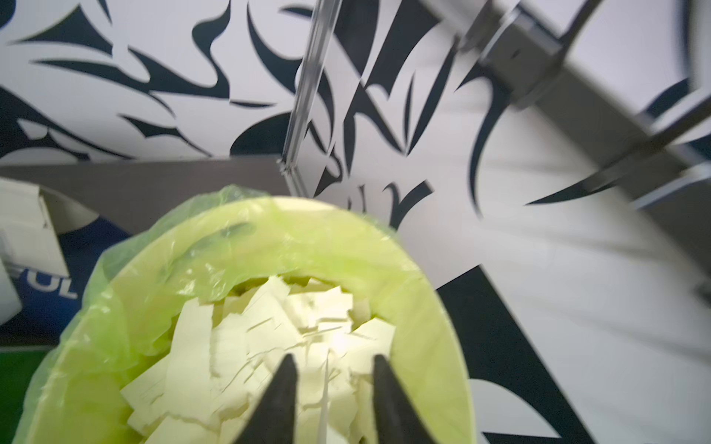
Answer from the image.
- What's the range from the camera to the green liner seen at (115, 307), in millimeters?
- Roughly 150 mm from the viewpoint.
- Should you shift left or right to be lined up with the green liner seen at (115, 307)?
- I'm going with left.
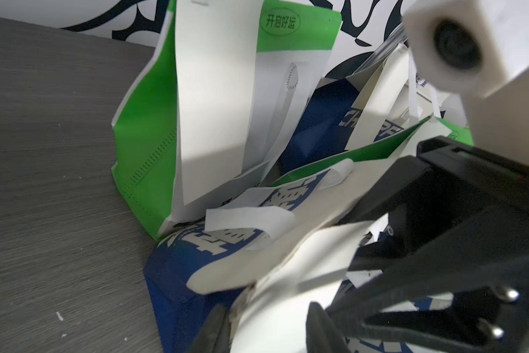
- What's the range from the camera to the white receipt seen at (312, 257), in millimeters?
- Roughly 119 mm from the viewpoint.
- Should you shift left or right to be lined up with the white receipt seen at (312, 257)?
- I'm going with right.
